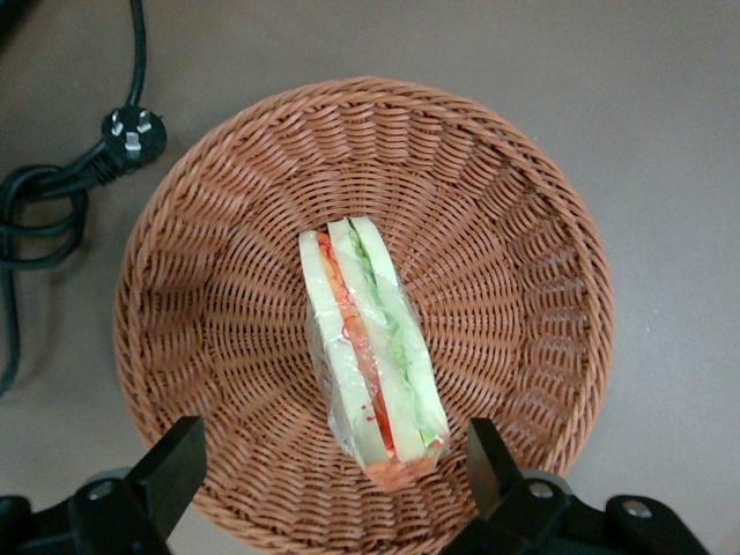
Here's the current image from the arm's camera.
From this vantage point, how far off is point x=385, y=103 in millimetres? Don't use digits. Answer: Two hundred fifty-seven millimetres.
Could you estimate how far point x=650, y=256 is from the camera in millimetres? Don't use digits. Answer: Three hundred twenty millimetres.
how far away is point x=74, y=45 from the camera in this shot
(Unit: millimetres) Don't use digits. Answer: Two hundred ninety-eight millimetres.
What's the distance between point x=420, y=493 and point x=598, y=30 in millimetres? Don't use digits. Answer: Three hundred thirty-nine millimetres.
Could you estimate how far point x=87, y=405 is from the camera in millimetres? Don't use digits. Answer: Three hundred fourteen millimetres.
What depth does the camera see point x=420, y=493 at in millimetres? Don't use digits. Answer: Two hundred ninety-seven millimetres.
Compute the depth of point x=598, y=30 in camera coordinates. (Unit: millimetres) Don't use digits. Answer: Three hundred nine millimetres.
